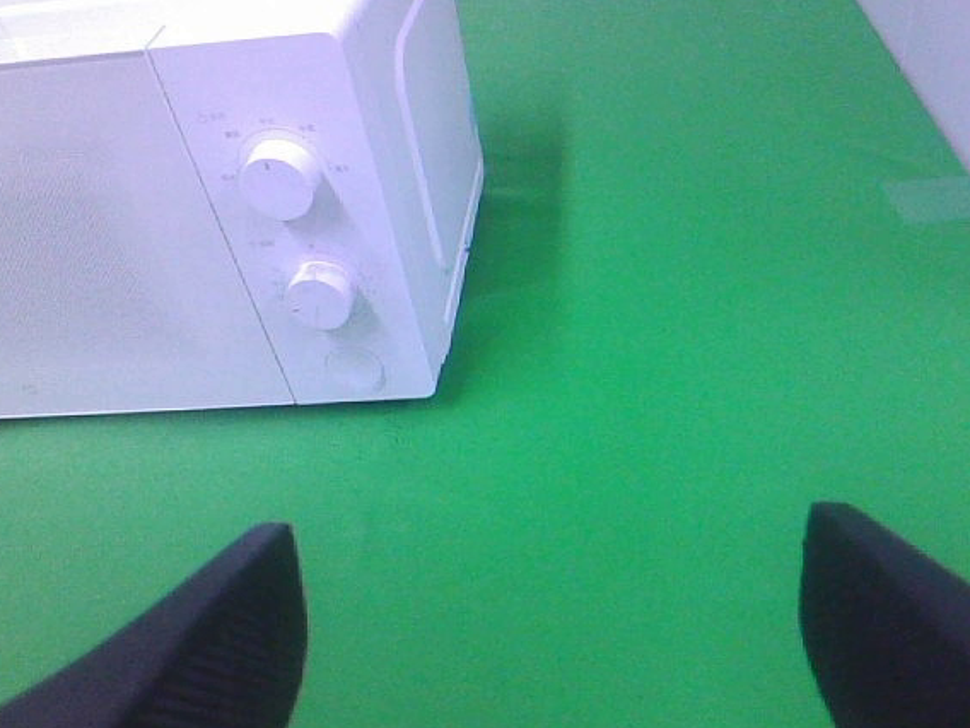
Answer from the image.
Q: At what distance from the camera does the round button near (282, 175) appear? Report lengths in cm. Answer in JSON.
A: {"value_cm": 42.0}
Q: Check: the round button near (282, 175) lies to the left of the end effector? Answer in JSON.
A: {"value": true}
